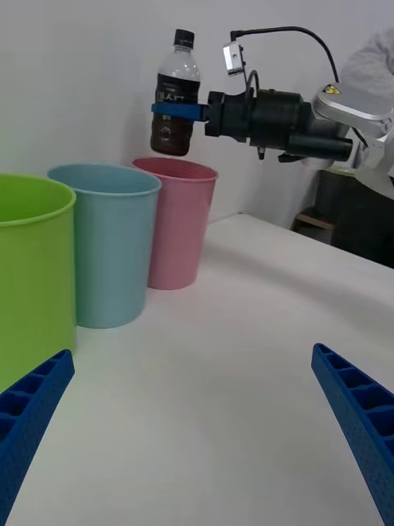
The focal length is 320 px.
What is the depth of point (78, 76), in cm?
47.0
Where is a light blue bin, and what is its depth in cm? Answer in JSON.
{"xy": [107, 242], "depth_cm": 39.6}
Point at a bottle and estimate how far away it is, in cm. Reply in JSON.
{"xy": [174, 94], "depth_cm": 45.9}
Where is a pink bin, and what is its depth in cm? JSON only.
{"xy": [181, 223], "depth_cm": 52.0}
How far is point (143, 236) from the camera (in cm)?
42.9
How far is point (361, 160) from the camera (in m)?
0.415
